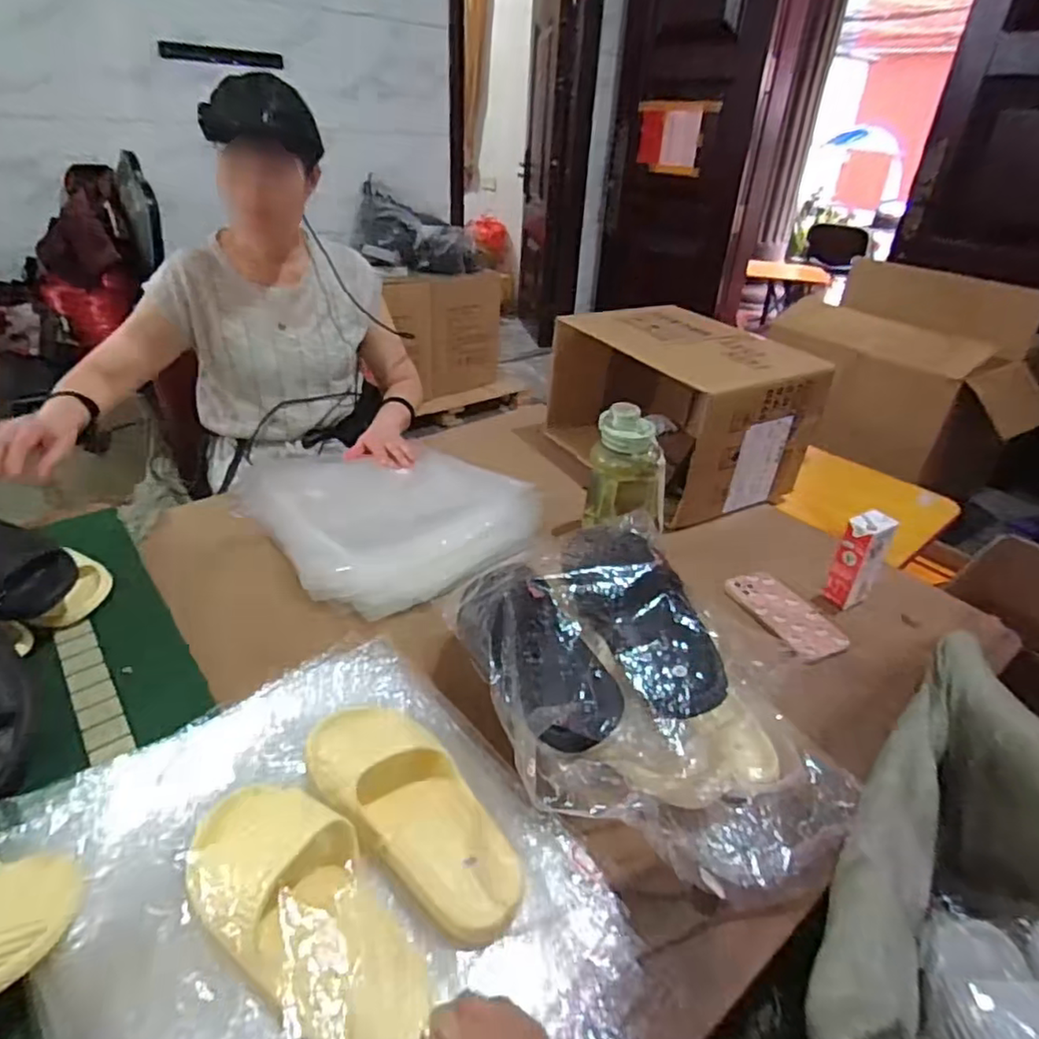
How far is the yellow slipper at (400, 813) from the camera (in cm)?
55.3
